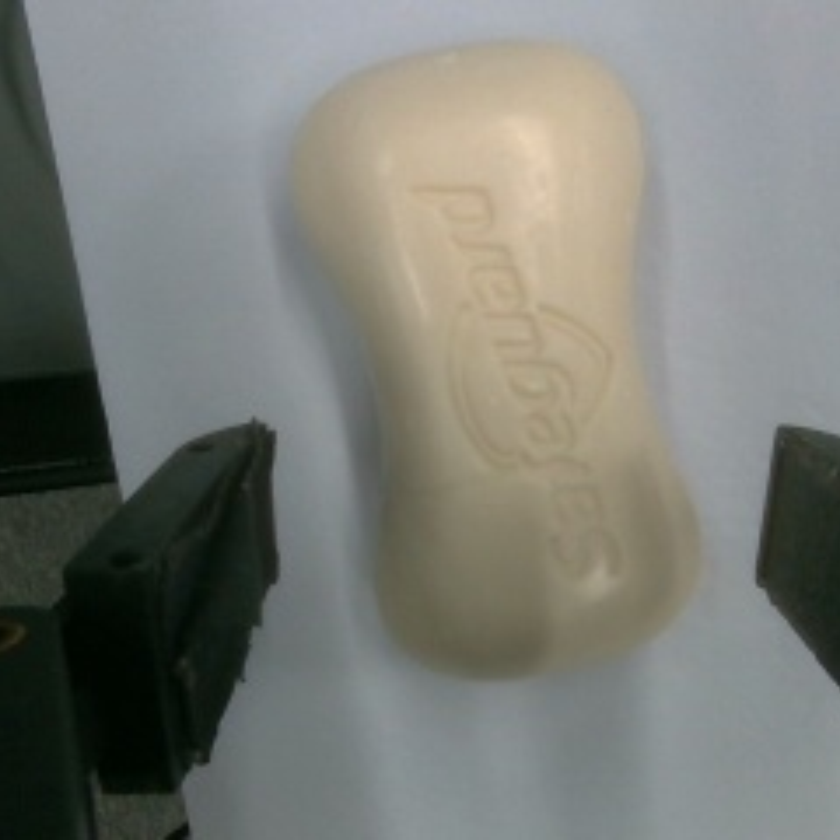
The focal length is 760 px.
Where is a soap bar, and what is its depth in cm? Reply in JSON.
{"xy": [470, 148], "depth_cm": 10.5}
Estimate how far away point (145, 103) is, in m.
0.13
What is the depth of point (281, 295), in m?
0.13
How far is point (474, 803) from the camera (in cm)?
15.2
